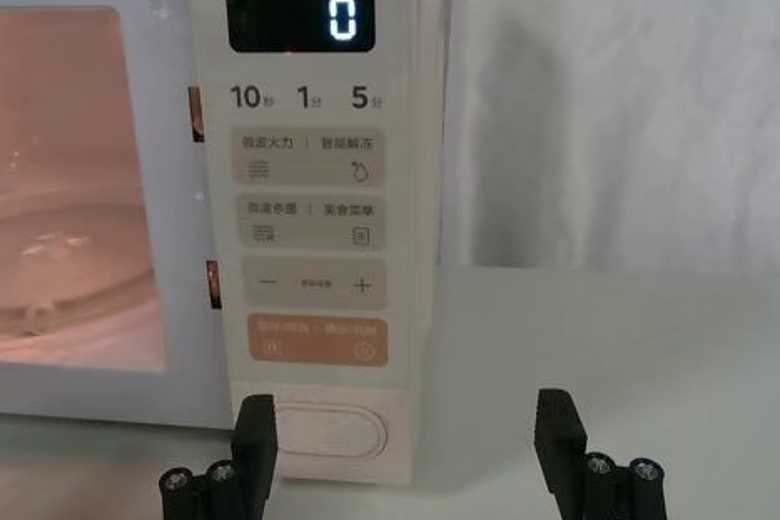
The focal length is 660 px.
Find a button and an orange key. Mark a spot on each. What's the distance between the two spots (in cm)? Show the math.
Button: at (328, 433), depth ≈ 29.1 cm
Orange key: at (318, 341), depth ≈ 27.4 cm
Offset in the image plane ≈ 4.5 cm
Depth offset = 29.1 − 27.4 = 1.7 cm
Total distance = √(offset in the image plane² + depth offset²) = √(4.5² + 1.7²) = 4.8 cm
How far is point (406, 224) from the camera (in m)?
0.253
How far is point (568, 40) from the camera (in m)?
0.552
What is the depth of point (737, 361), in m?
0.408
